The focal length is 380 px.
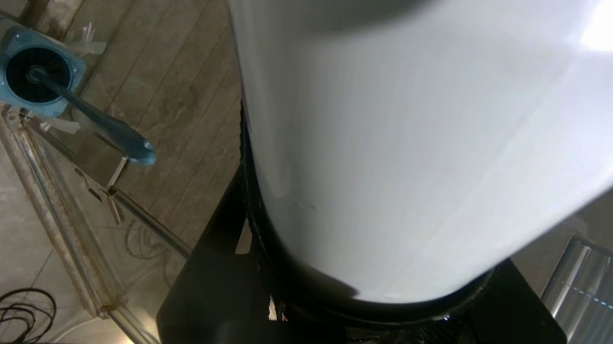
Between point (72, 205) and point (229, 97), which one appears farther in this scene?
point (229, 97)

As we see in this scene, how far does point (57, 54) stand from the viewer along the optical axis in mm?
521

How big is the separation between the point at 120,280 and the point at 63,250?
20.0 centimetres

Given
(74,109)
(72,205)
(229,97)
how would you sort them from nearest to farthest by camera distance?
(74,109) < (72,205) < (229,97)

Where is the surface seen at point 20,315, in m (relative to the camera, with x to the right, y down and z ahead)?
(-0.628, 0.316, 0.817)

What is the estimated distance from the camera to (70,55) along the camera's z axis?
53.4 cm

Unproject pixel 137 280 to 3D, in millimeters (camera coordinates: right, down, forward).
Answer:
(-463, 298, 1027)

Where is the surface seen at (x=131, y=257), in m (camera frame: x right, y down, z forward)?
(-0.462, 0.227, 0.986)

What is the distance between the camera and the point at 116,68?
757mm

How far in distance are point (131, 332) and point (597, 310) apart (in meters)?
1.28

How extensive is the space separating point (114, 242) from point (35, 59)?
0.54m

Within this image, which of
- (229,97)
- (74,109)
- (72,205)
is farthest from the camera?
(229,97)

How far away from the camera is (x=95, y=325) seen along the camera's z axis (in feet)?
3.18

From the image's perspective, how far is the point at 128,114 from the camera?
82.0 cm

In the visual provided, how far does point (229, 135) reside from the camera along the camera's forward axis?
3.688 feet

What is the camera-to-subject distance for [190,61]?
90.5cm

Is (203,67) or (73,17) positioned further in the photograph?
(203,67)

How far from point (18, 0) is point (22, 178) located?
31.4 cm

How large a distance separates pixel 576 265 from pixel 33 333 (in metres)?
1.45

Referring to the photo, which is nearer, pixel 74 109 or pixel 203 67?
pixel 74 109

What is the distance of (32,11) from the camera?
0.61 metres

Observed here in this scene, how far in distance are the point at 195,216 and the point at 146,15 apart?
592mm

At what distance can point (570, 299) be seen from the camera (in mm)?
1087
